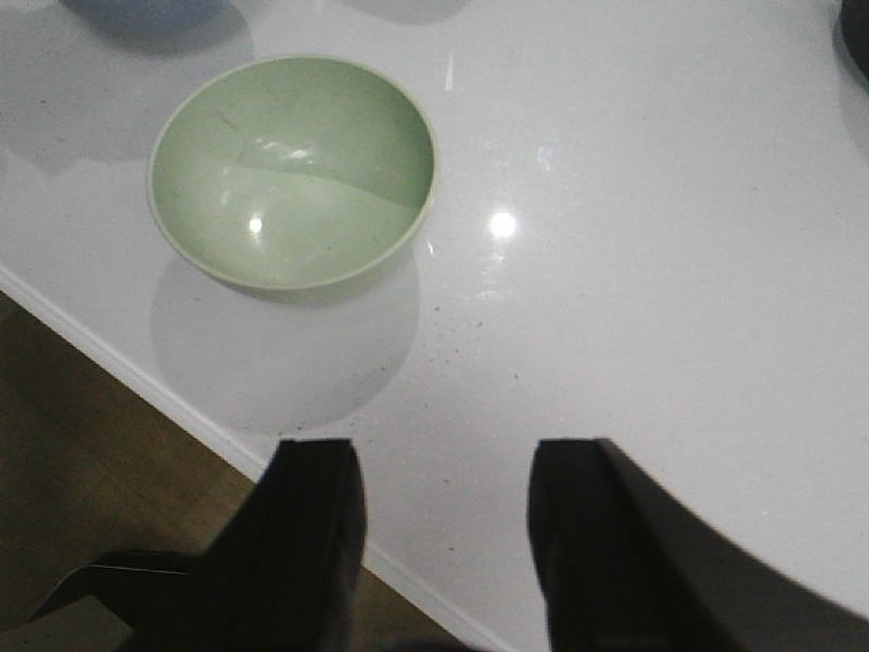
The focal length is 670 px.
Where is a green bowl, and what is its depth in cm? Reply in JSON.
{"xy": [291, 175], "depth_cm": 36.0}
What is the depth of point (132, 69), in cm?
41.2
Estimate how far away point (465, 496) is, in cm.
30.7
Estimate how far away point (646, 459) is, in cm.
31.5
